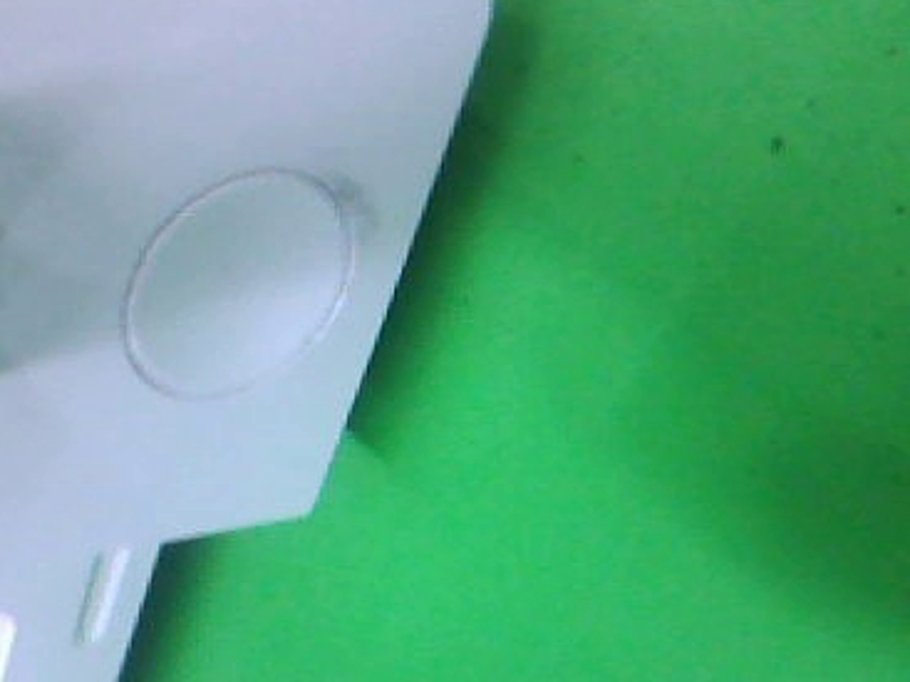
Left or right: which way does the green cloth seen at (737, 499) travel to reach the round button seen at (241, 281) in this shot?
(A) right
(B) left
(B)
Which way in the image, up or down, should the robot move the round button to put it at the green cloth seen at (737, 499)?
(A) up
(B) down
(B)
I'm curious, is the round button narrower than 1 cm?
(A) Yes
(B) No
(B)
